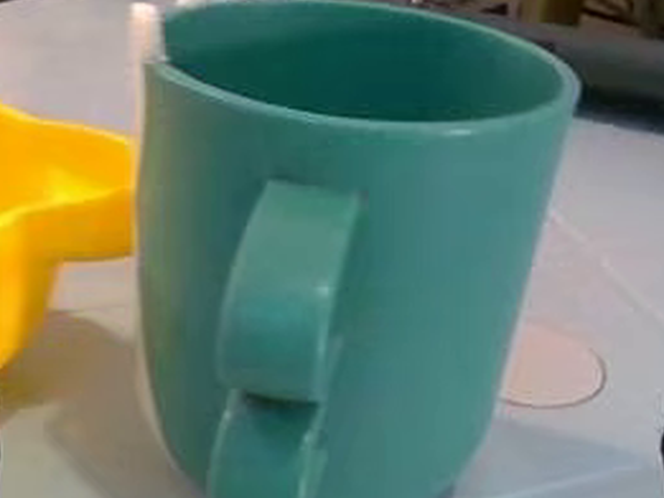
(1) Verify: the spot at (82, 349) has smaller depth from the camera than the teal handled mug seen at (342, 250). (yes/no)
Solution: No
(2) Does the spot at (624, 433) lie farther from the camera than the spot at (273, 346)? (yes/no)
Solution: Yes
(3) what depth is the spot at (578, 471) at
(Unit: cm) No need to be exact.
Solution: Relative to the camera, the spot at (578, 471) sits at a depth of 24 centimeters.
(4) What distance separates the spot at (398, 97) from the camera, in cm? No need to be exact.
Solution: The camera is separated from the spot at (398, 97) by 23 centimeters.
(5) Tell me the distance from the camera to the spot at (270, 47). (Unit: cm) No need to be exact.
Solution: Looking through the camera, the spot at (270, 47) is about 22 centimeters away.
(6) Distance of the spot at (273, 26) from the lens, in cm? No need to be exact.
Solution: The z-distance from the camera to the spot at (273, 26) is 22 centimeters.
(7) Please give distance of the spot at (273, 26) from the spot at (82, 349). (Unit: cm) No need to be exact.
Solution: The direct distance between the spot at (273, 26) and the spot at (82, 349) works out to 10 centimeters.
